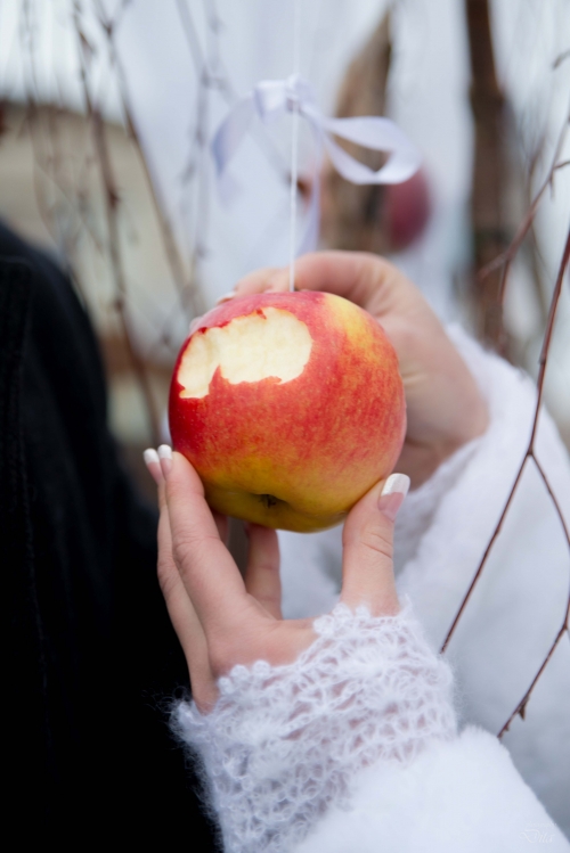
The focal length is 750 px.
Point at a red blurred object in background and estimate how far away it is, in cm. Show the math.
Pixel: (407, 211)
Edge pixels: (397, 251), (420, 169)
Apparent span = sqrt((420 - 397)**2 + (251 - 169)**2) = 85 px
Actual span ~ 7.3 cm
Distance from the camera = focal length * actual span / apparent span = 750 * 7.3 / 85 = 64.4 cm
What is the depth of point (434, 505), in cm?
33.6
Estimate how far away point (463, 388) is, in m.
0.332
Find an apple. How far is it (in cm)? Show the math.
Pixel: (287, 407)
Edge pixels: (274, 293), (303, 530)
Apparent span = sqrt((303 - 274)**2 + (530 - 293)**2) = 239 px
Actual span ~ 8.3 cm
Distance from the camera = focal length * actual span / apparent span = 750 * 8.3 / 239 = 26.0 cm
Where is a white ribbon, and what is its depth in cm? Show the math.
Pixel: (324, 128)
Edge pixels: (228, 116), (417, 164)
Apparent span = sqrt((417 - 228)**2 + (164 - 116)**2) = 195 px
Actual span ~ 8.0 cm
Distance from the camera = focal length * actual span / apparent span = 750 * 8.0 / 195 = 30.8 cm
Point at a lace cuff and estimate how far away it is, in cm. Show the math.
Pixel: (316, 726)
Edge pixels: (209, 798), (428, 648)
Apparent span = sqrt((428 - 209)**2 + (798 - 648)**2) = 265 px
Actual span ~ 8.2 cm
Distance from the camera = focal length * actual span / apparent span = 750 * 8.2 / 265 = 23.2 cm
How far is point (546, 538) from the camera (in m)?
0.328
